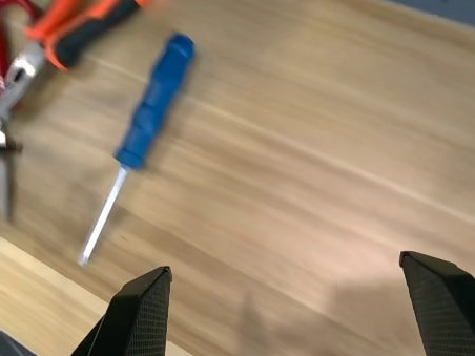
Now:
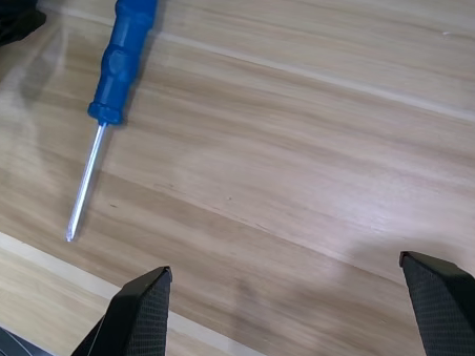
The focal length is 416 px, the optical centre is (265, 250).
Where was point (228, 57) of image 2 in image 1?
[241, 125]
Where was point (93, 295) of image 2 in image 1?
[96, 315]
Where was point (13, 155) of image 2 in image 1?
[40, 182]
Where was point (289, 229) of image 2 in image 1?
[276, 279]
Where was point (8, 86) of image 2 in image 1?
[45, 121]
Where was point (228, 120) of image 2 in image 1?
[235, 178]
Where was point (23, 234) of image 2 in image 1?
[40, 253]
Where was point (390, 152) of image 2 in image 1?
[368, 224]
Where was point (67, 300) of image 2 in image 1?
[72, 317]
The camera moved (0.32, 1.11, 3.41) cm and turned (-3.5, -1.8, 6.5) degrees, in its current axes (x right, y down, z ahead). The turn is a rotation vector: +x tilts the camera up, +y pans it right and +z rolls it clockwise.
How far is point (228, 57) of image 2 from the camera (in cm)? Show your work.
In image 1: (241, 125)
Lens distortion: small
Without the rotation = (241, 125) rotated by (3.5, 1.8, -6.5) degrees = (238, 100)
Parallax in y = 100 - 57 = 43 px
Pixels from centre = 100 - 250 = -150 px
Depth = (focal length · move down - pixels from centre · move ahead) / parallax = (416 · 1.11 - (-150) · 3.41) / 43 = (461.76 - (-511.5)) / 43 = 973.26 / 43 = 22.6 cm
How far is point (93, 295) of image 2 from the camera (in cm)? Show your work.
In image 1: (96, 315)
Lens distortion: small
Without the rotation = (96, 315) rotated by (3.5, 1.8, -6.5) degrees = (119, 306)
Parallax in x = 119 - 93 = 26 px
Pixels from centre = 119 - 265 = -146 px
Depth = (focal length · move right - pixels from centre · move ahead) / parallax = (416 · 0.32 - (-146) · 3.41) / 26 = (133.12 - (-497.86)) / 26 = 630.98 / 26 = 24.3 cm
